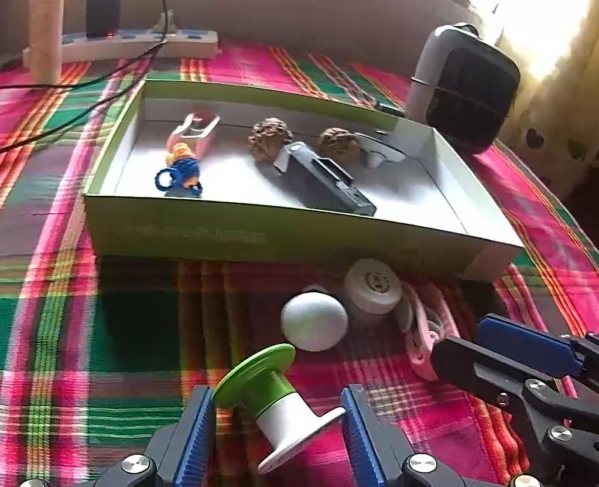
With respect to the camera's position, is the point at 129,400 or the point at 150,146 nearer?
the point at 129,400

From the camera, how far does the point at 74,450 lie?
0.296ft

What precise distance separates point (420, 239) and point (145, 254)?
0.135 metres

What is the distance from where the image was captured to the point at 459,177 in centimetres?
26.2

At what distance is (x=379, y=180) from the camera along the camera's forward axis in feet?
0.869

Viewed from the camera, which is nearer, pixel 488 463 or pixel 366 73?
pixel 488 463

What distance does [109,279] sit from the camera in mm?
144

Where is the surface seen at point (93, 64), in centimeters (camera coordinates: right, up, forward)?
(-23.7, 22.5, 34.3)

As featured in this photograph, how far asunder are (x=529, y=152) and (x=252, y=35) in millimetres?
652

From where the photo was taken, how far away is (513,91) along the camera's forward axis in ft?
1.062

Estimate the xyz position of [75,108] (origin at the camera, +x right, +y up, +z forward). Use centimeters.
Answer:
(-18.7, 12.5, 25.2)

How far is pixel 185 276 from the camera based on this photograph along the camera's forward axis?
0.156m

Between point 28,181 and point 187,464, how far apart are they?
0.201 meters

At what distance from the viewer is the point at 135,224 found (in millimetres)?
141

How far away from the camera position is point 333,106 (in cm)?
27.3

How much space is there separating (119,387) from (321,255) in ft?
0.361

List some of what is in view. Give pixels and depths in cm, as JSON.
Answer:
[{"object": "shallow green box", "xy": [278, 241], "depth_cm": 16.5}, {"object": "plaid tablecloth", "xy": [44, 326], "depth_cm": 11.9}, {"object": "green-and-white spool", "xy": [275, 411], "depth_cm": 10.0}, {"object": "round white cap", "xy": [373, 285], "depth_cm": 15.8}, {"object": "white egg-shaped knob", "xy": [314, 320], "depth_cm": 13.5}]

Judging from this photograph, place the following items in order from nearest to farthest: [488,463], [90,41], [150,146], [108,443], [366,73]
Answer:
[108,443] < [488,463] < [150,146] < [90,41] < [366,73]
